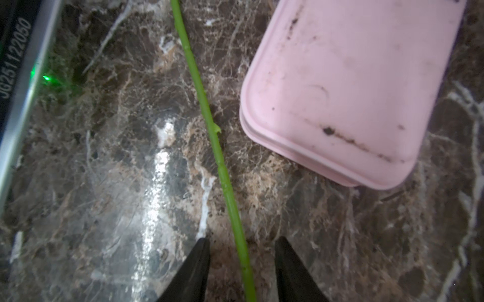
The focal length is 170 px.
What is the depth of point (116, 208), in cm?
9.8
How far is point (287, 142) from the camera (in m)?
0.079
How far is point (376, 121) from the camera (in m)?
0.078
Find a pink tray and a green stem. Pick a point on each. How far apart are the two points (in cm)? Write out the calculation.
Pink tray: at (341, 83), depth ≈ 7.9 cm
Green stem: at (241, 244), depth ≈ 9.9 cm
Gap in the image plane ≈ 9.3 cm
Depth gap = 9.9 - 7.9 = 2.0 cm
Total distance = √(gap in the image plane² + depth gap²) = √(9.3² + 2.0²) = 9.5 cm
